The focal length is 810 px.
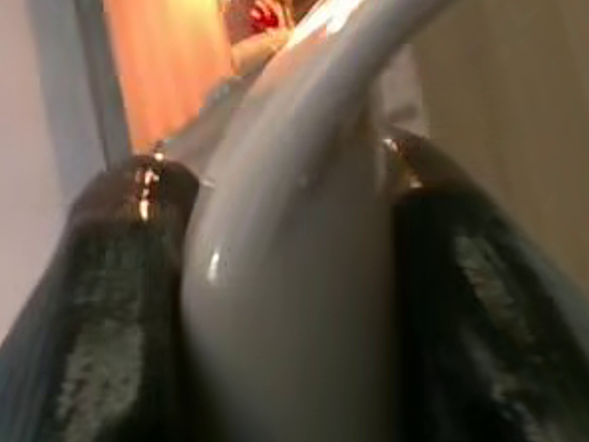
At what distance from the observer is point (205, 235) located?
6.6 cm

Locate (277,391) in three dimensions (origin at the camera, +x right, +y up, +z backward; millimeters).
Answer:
(-2, -13, -66)

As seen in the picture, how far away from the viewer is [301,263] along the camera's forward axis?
0.064m

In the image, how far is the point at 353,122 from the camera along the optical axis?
6.6 centimetres

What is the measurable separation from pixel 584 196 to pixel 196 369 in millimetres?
860

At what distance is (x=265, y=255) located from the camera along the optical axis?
6.3cm

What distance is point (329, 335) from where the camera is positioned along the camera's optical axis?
0.066m

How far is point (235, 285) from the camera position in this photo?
0.064m

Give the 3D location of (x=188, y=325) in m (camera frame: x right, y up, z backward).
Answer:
(-0.009, -0.008, -0.066)

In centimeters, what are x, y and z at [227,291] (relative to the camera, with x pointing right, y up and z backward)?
(-0.5, -0.6, -6.4)

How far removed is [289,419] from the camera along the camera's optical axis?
6.6 cm

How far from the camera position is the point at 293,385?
2.57 inches

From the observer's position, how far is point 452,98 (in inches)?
33.29
